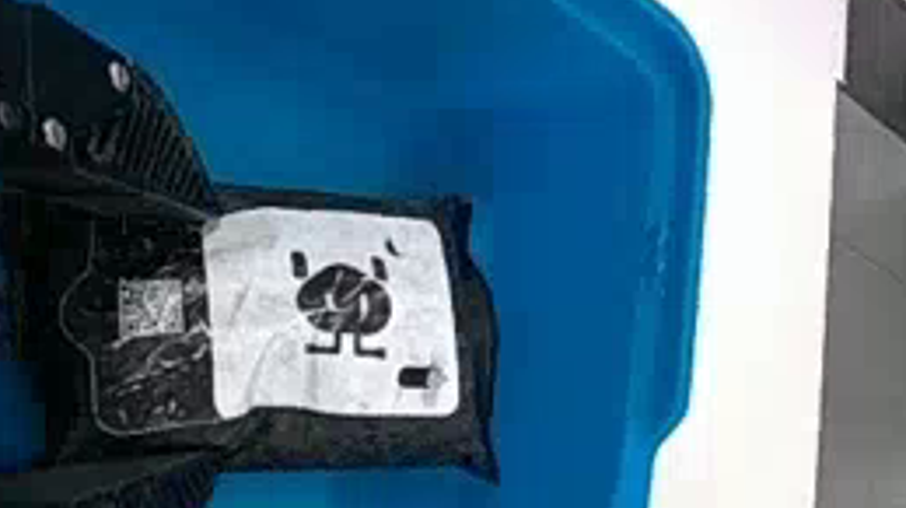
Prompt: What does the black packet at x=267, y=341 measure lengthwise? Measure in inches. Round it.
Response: Approx. 5 inches.

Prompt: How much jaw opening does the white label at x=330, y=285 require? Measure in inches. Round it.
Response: Approx. 3 inches.

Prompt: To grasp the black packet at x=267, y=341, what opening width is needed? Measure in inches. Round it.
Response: Approx. 3 inches.

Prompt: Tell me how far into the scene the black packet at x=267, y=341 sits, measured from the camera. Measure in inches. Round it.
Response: Approx. 8 inches.

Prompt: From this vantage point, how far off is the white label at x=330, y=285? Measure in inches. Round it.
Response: Approx. 8 inches.

